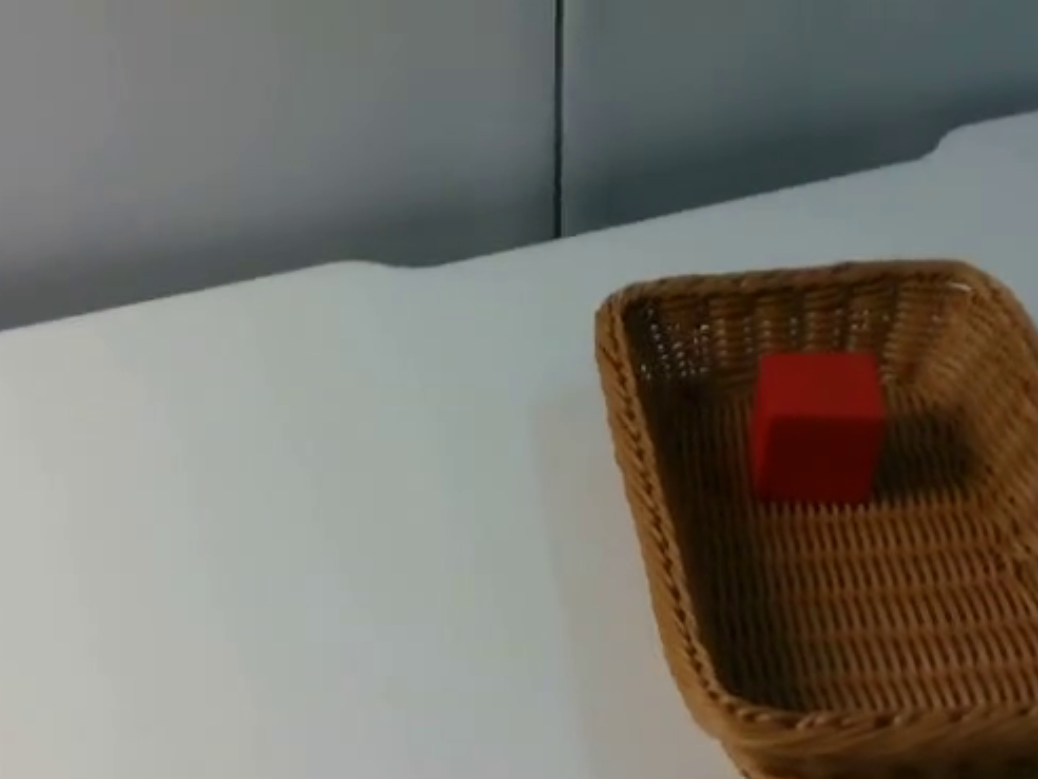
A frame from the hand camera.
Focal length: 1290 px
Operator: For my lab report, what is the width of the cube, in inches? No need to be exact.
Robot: 2
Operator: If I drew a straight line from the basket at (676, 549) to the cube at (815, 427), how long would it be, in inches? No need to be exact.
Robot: 4
